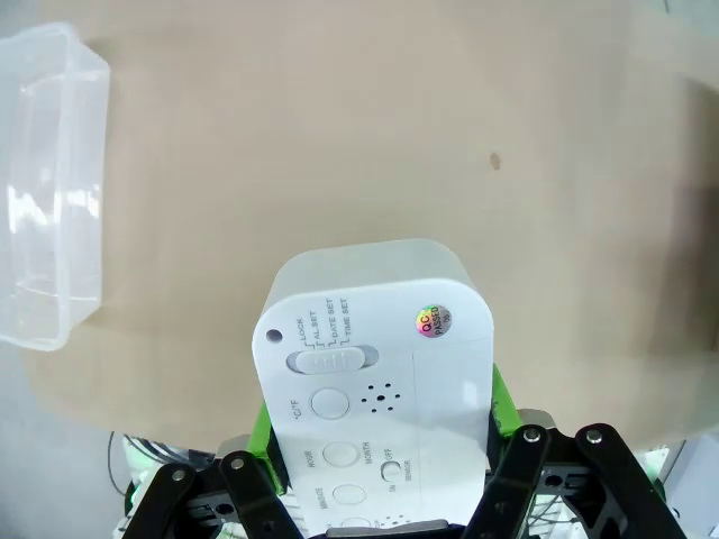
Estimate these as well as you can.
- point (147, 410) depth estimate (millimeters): 443
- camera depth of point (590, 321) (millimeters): 415
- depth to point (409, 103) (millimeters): 372
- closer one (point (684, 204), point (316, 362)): point (316, 362)
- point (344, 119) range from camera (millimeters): 376
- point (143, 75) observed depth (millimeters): 364
